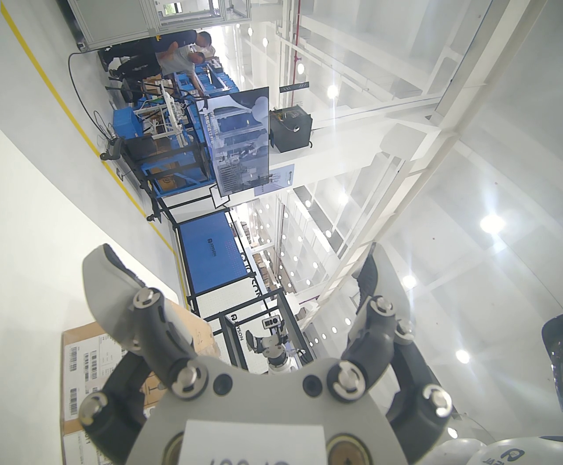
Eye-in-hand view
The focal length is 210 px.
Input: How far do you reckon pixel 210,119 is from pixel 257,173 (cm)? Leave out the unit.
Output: 103.8
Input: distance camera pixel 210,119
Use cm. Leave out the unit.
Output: 232.1
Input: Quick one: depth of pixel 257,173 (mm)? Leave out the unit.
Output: 3162
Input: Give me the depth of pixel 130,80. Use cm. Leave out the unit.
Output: 337.0
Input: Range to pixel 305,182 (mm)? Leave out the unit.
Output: 4226
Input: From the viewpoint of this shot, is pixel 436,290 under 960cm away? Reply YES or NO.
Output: YES
